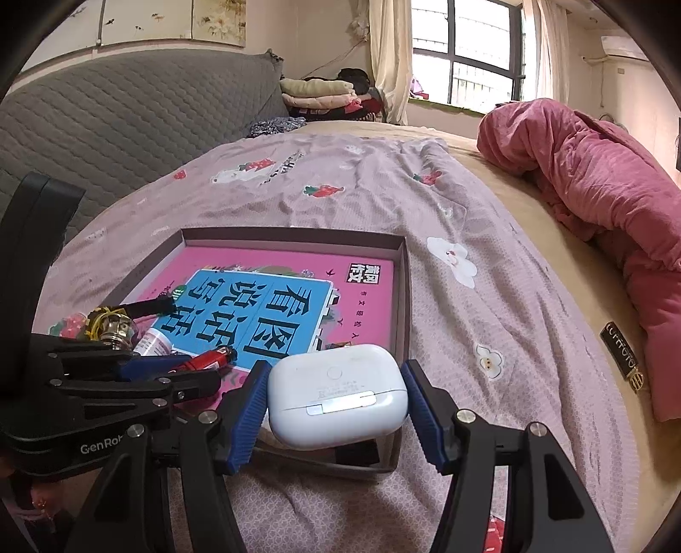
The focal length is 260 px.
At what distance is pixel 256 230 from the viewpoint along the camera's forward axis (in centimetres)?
30.1

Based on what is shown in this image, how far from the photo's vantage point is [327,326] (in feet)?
0.708

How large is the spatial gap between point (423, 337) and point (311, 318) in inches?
3.75

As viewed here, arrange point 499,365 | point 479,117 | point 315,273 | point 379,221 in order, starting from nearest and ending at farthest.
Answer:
point 499,365, point 315,273, point 379,221, point 479,117

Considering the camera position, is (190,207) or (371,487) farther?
(190,207)

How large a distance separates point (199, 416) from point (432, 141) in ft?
2.690

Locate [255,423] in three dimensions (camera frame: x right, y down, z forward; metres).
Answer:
(-0.032, 0.048, 0.088)

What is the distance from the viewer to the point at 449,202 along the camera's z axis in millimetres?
420

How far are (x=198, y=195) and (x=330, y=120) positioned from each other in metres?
1.481

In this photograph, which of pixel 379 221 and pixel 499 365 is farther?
pixel 379 221

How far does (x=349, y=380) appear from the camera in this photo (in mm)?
103

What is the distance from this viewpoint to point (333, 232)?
284mm

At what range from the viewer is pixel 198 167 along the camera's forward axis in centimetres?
63.0

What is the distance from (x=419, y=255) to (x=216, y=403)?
25.5cm

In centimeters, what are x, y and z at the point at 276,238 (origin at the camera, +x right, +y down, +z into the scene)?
(-7.4, -7.1, 30.0)

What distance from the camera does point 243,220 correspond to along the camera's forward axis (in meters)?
0.388

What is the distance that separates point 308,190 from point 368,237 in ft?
0.777

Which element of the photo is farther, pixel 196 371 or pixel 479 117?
pixel 479 117

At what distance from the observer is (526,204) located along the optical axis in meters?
0.490

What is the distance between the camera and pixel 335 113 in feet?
4.902

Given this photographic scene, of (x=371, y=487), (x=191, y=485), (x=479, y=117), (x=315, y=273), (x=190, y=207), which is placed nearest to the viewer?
(x=191, y=485)

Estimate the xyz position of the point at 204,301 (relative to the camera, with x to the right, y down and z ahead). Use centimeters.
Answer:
(-13.7, 0.4, 24.2)

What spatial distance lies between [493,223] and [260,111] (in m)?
1.483
